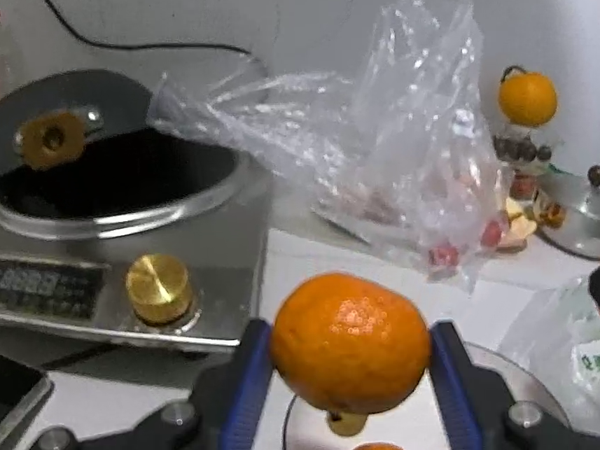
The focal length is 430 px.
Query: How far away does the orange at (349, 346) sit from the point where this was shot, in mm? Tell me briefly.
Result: Approximately 102mm.
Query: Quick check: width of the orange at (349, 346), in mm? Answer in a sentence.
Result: It's about 42mm across.
